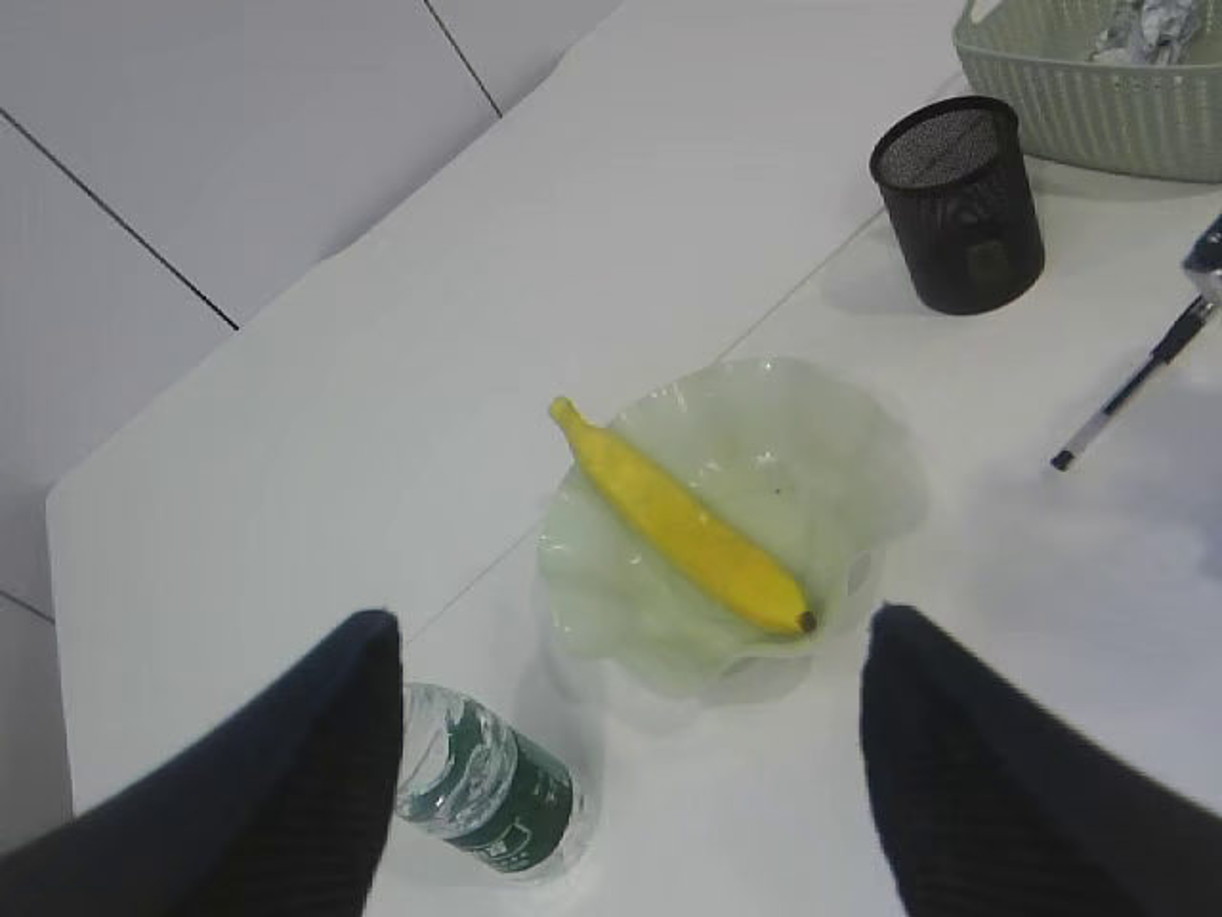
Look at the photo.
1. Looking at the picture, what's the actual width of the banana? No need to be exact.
The banana is approximately 41 mm in width.
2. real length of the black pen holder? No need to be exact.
At its longest, the black pen holder measures roughly 131 mm.
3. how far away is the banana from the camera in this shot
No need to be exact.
The scene depth at the banana is 558 mm.
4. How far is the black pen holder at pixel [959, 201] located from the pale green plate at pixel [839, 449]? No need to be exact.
distance from the black pen holder to the pale green plate is roughly 157 mm
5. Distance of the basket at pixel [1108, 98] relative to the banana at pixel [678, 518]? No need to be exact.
The basket lies at a distance from the banana of about 359 mm.
